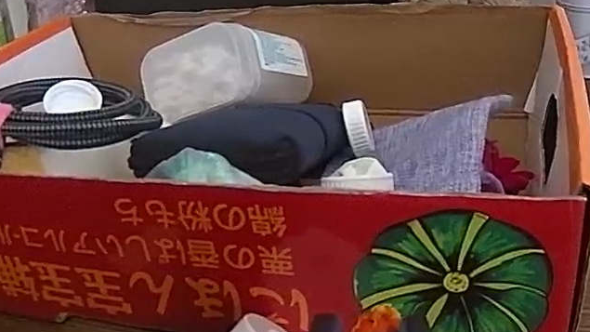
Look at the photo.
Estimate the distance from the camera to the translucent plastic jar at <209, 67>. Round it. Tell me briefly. The translucent plastic jar at <209, 67> sits about 14 inches away.
